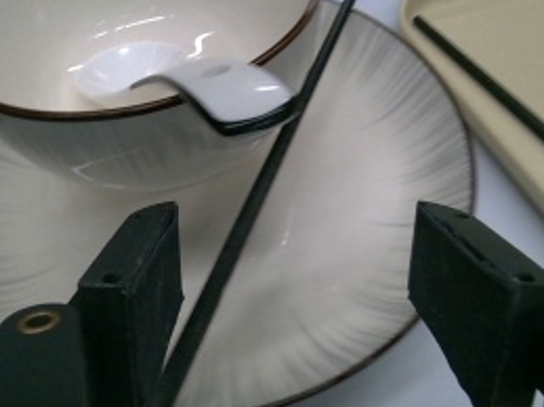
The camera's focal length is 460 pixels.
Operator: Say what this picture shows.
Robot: The picture shows a gripper's view of white dishes with a spoon and dark chopstick-like sticks.
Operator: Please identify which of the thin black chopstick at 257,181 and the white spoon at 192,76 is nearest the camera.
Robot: the white spoon
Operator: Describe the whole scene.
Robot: A white bowl with a brown rim sits on a white plate, with a white spoon resting over the bowl's edge. A long dark stick like a chopstick lies across the plate, and another dark stick rests on a beige tray at the upper right. Two black gripper fingers reach in from the lower left and right.
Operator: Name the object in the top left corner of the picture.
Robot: It is a white bowl with a brown rim.
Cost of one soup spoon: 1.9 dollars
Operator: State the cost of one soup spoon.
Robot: One soup spoon costs 1.9 dollars.
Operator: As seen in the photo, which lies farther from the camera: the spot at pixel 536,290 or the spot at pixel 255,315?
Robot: the spot at pixel 255,315
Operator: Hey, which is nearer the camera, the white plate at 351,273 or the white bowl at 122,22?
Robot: the white plate
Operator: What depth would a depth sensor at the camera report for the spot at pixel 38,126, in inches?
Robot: 4 inches
